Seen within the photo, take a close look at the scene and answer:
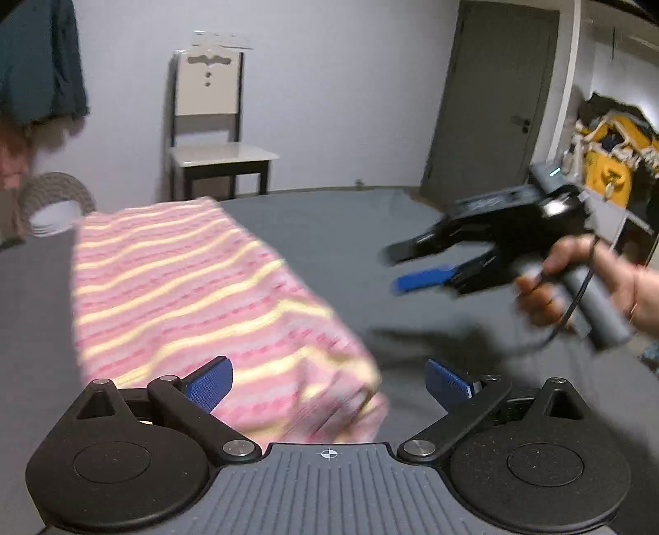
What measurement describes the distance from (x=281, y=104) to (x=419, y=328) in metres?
1.661

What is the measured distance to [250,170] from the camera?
3.916ft

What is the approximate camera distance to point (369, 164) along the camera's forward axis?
2.176 meters

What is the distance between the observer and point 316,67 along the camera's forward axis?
150.0cm

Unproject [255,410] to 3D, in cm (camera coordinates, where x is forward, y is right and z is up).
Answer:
(21.0, -5.5, -9.3)

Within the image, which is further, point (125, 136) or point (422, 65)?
point (422, 65)

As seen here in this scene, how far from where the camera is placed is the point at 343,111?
70.15 inches

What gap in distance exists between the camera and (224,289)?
1.033 ft

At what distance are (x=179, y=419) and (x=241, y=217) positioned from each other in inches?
18.07

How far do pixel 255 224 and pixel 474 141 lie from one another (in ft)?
7.907

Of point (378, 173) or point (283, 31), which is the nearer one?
point (283, 31)

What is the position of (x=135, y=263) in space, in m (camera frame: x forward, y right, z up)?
(0.325, -0.240, 0.027)

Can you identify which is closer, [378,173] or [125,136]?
[125,136]

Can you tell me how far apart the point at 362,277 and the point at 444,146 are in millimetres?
2536

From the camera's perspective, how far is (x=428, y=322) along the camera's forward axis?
34.7 cm

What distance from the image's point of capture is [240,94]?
1.303 m

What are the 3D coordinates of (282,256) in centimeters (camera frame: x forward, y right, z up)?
(41.4, -6.4, 3.9)

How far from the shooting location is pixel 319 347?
26.0 cm

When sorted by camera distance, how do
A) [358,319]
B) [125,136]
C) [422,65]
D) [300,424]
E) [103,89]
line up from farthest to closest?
[422,65] > [125,136] > [103,89] > [358,319] > [300,424]

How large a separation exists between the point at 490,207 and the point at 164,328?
0.306 meters

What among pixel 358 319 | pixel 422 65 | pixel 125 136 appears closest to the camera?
pixel 358 319

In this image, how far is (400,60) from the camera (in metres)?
1.773

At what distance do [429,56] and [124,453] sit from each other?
9.073ft
